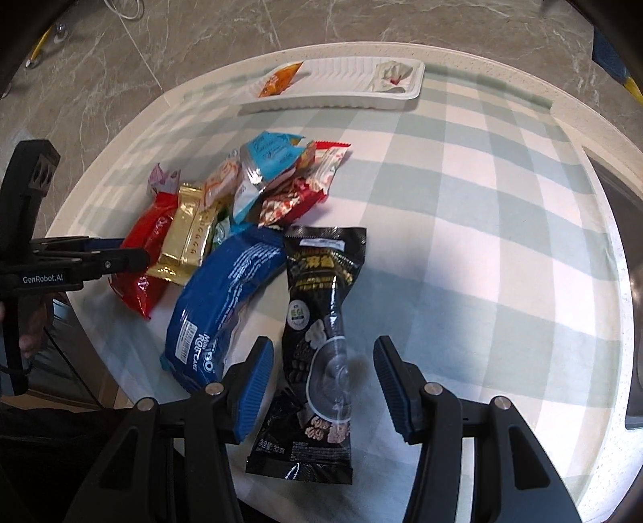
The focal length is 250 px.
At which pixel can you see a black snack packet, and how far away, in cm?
[321,342], 11.4 cm

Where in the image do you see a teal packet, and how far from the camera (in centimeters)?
[271,155], 16.0 centimeters

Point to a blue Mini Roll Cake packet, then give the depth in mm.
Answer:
(219, 305), 132 mm

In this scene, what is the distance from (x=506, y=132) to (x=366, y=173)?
0.203 m

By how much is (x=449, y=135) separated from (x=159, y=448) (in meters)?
0.317

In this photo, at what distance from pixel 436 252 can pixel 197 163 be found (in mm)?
310

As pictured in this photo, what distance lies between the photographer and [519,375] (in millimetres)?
106

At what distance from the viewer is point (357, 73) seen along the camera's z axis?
321 millimetres

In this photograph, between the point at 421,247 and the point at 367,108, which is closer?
the point at 421,247

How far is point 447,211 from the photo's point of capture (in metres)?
0.166

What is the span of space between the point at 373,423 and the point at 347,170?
0.198 m

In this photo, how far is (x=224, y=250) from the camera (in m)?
0.146

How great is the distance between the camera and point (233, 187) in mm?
170

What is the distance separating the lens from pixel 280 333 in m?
0.154

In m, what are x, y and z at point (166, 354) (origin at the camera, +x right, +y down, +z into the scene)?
(-0.099, 0.048, 0.129)

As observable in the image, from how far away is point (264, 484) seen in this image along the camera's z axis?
109 mm

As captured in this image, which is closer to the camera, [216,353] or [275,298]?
[216,353]

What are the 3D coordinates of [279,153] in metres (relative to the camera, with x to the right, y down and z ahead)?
(-0.031, -0.090, 0.160)

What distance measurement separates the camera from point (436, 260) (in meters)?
0.152

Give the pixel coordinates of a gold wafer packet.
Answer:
(186,237)
